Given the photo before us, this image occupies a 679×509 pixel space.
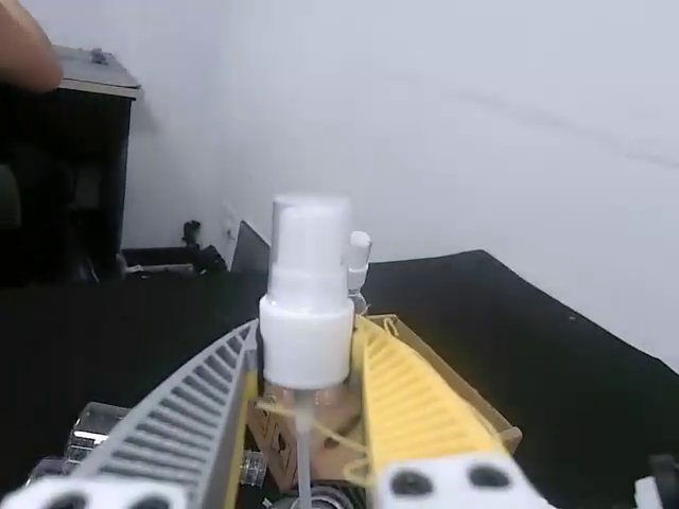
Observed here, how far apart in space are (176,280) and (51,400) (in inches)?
7.82

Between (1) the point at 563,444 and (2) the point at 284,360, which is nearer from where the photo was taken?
(2) the point at 284,360

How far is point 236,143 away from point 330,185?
0.422 meters

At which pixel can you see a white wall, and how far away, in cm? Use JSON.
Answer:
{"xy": [477, 127], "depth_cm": 72.3}

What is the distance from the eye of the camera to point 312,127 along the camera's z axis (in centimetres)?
104.1

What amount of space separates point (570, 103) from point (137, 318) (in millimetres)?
574

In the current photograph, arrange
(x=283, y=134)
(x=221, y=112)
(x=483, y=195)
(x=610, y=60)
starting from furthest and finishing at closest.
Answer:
(x=221, y=112) → (x=283, y=134) → (x=483, y=195) → (x=610, y=60)

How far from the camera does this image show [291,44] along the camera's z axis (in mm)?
1080

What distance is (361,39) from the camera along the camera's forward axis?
907mm

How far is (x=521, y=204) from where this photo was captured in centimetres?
67.6

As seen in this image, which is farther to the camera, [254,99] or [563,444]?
[254,99]

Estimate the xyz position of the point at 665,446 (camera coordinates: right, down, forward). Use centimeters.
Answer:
(32.5, 19.1, 45.7)

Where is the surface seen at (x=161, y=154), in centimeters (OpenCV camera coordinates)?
(-52.7, -30.0, 154.0)

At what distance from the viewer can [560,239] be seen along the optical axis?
0.637m

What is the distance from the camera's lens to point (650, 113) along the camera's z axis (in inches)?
21.56

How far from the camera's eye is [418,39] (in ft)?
2.628

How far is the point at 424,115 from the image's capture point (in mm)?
799

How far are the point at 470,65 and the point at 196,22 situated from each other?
0.976 metres
